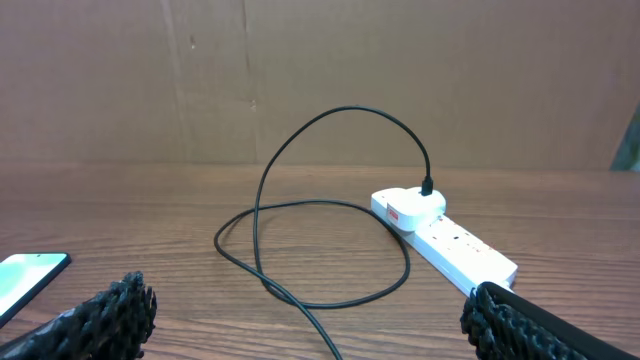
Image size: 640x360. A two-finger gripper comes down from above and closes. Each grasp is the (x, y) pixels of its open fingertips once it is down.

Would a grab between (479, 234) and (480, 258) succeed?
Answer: No

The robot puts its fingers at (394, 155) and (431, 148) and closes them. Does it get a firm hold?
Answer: Yes

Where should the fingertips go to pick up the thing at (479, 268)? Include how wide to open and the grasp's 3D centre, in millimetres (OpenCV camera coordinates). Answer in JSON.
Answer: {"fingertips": [[401, 158], [429, 148]], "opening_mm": 52, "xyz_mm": [116, -30, 378]}

